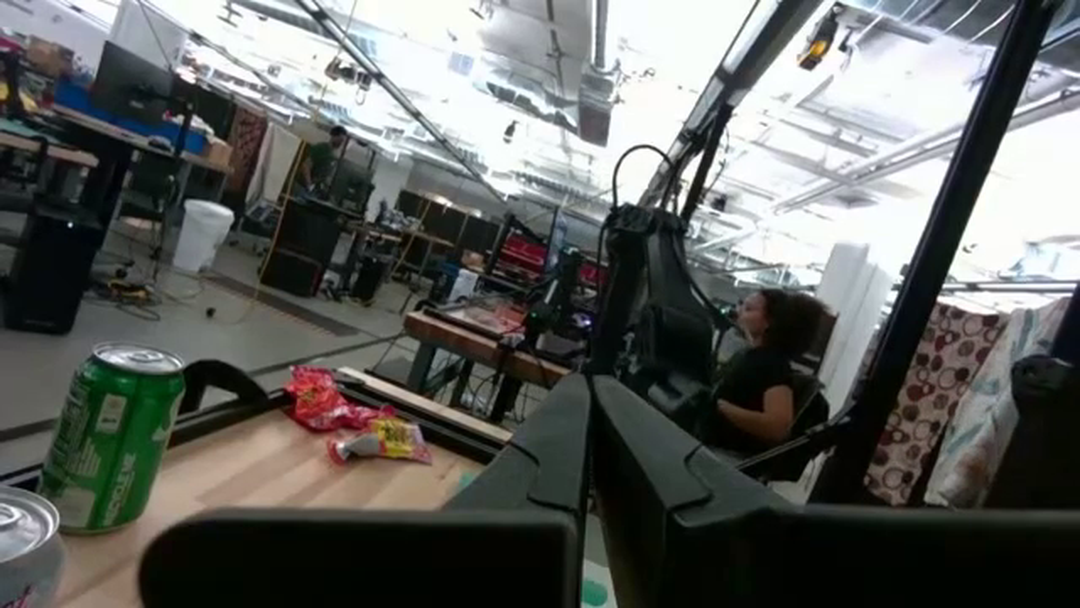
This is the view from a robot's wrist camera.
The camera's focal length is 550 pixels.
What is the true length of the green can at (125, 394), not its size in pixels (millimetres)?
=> roughly 129 millimeters
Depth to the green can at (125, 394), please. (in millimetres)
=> roughly 360 millimeters
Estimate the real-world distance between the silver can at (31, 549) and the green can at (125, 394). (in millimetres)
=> roughly 191 millimeters
